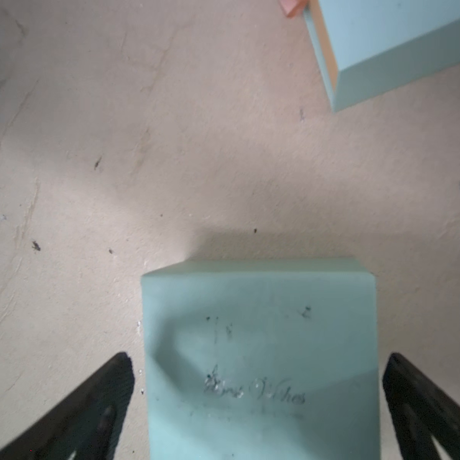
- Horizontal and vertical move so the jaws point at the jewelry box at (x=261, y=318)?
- The offset is 0.0 centimetres to the right and 1.7 centimetres up.
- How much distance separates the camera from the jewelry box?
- 9.6 centimetres or so.
